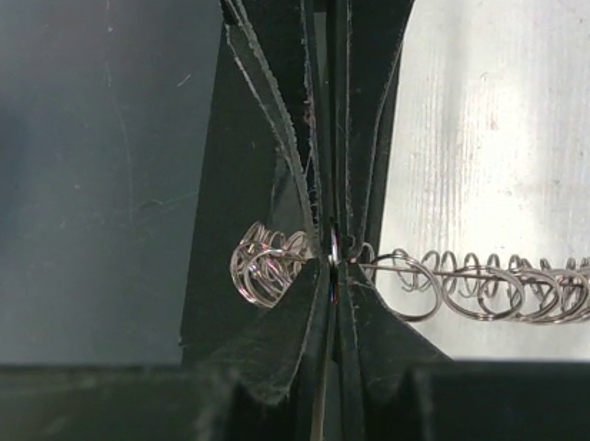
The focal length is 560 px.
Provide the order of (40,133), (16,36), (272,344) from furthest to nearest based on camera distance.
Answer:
(16,36)
(40,133)
(272,344)

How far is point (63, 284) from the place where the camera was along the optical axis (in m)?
0.526

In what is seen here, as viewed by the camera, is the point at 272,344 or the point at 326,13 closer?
the point at 272,344

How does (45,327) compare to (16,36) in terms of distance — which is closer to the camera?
(45,327)

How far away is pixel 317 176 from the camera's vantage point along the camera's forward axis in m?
0.138

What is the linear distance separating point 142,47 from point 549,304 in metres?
0.399

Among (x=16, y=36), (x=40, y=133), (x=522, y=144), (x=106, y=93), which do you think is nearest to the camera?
(x=522, y=144)

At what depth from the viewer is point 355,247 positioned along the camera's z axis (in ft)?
0.482

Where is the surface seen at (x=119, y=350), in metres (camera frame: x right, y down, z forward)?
(-0.144, 0.107, 0.482)

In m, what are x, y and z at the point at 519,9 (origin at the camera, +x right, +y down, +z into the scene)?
(0.140, -0.132, 0.335)

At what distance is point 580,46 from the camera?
314 millimetres

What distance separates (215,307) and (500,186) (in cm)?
22.7

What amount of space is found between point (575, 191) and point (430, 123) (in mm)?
99

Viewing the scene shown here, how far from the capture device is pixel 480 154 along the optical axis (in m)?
0.339

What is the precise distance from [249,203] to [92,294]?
0.180 metres

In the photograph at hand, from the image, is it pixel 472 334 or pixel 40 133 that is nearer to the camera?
pixel 472 334

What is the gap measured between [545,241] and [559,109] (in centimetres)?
7.9

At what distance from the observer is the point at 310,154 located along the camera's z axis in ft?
0.444

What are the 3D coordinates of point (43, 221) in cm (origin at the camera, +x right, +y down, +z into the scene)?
(-23.6, 0.1, 55.1)

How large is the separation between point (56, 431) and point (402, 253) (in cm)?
33.1

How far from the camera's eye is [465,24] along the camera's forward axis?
0.353 m

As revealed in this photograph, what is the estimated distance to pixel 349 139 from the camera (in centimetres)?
13.3

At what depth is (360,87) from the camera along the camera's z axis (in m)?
0.127
